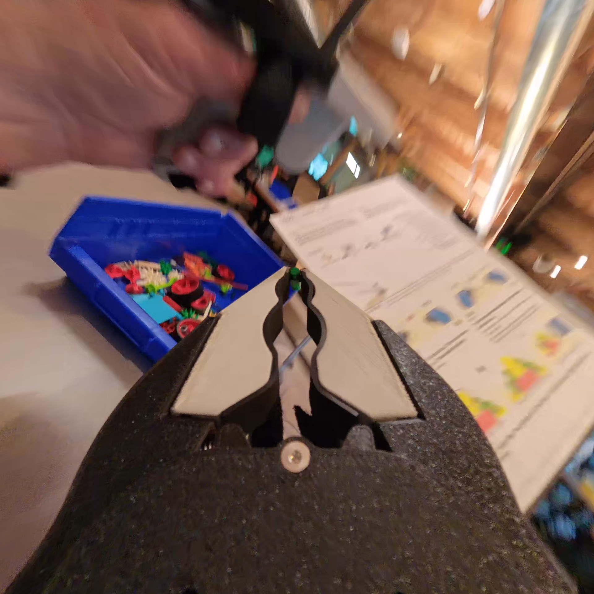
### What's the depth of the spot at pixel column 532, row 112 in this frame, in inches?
About 83.9 inches.

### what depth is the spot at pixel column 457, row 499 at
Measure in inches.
About 1.8 inches.

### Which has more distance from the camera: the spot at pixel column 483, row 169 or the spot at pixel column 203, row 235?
The spot at pixel column 483, row 169.

